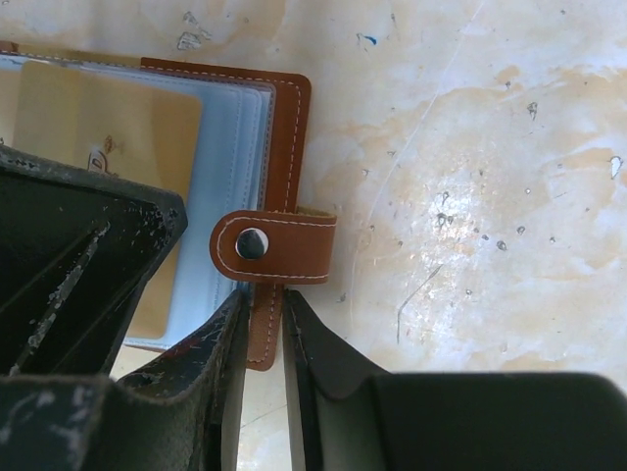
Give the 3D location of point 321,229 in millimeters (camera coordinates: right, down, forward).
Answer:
(2, -2, 127)

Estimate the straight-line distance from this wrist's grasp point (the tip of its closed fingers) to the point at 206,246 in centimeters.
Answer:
2.7

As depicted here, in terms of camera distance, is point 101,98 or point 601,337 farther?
point 601,337

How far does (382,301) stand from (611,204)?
0.076 m

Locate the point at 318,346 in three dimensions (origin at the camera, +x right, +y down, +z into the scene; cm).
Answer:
(0.1, 2.4, 9.2)

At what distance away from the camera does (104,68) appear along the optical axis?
0.444 ft

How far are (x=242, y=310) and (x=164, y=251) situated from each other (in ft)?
0.094

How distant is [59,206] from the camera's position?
8.0cm

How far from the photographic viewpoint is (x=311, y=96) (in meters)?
0.137

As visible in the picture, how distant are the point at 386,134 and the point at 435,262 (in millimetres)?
45

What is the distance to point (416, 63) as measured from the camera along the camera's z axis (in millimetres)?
133

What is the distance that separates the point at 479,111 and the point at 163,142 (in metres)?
0.100

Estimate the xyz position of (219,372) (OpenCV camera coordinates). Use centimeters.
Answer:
(-1.8, 2.6, 8.0)

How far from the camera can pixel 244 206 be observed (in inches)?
5.60

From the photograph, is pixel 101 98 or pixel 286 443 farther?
pixel 286 443

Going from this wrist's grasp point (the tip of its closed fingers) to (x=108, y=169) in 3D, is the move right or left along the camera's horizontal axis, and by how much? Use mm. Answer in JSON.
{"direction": "left", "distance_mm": 49}

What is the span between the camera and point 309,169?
0.465 ft

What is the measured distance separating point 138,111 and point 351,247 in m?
0.082

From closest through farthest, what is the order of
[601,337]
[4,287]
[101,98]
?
[4,287] < [101,98] < [601,337]

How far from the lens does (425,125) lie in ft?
0.448

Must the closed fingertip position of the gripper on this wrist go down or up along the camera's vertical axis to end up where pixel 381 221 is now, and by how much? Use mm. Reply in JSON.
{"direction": "up", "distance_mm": 26}

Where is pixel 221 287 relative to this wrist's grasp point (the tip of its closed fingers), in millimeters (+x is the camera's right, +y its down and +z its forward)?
(-16, -3, 1)

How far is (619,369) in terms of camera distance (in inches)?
5.84

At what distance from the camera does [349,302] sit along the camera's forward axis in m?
0.150

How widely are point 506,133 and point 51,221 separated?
0.127 m

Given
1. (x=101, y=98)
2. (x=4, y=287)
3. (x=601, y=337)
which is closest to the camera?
(x=4, y=287)
